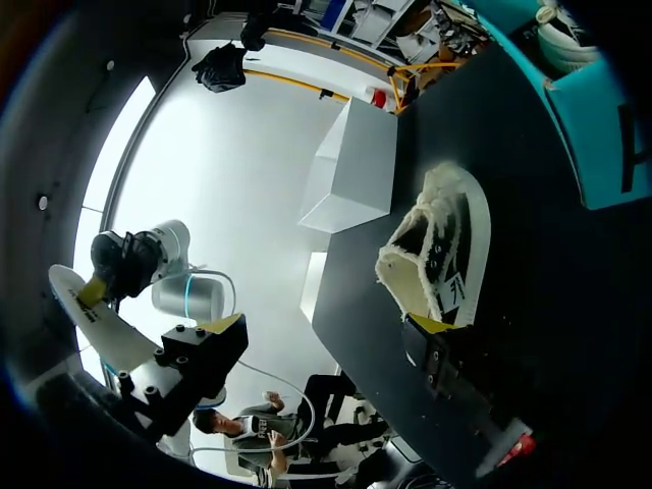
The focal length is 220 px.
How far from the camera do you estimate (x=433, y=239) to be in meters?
0.19

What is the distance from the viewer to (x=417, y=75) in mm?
1514

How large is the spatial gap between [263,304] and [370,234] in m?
1.31

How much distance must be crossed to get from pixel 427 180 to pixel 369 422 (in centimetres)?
173.0

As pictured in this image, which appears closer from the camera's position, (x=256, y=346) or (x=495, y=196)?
(x=495, y=196)

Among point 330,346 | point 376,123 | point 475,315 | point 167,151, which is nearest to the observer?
point 475,315

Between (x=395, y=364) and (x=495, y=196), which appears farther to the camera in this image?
(x=395, y=364)

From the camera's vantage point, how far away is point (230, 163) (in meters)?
1.51

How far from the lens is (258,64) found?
1.58m

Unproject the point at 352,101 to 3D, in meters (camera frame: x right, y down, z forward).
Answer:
(0.063, -0.357, 0.453)

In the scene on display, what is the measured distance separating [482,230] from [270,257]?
1540mm

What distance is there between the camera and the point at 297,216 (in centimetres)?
167.2

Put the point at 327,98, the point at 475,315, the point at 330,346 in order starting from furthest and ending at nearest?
1. the point at 327,98
2. the point at 330,346
3. the point at 475,315

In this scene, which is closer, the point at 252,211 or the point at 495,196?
the point at 495,196

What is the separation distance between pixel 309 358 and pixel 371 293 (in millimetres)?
1533

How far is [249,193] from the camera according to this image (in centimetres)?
156.1

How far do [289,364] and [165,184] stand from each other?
6.048 ft

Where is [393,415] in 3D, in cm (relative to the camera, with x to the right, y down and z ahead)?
(10.7, 28.0, 25.4)

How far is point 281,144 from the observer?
163.6cm

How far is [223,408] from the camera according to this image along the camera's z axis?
137.9cm

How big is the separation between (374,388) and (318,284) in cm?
101.3

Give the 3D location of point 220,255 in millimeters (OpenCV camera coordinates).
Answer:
(-817, 91, 1489)

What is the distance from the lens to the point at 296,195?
65.82 inches
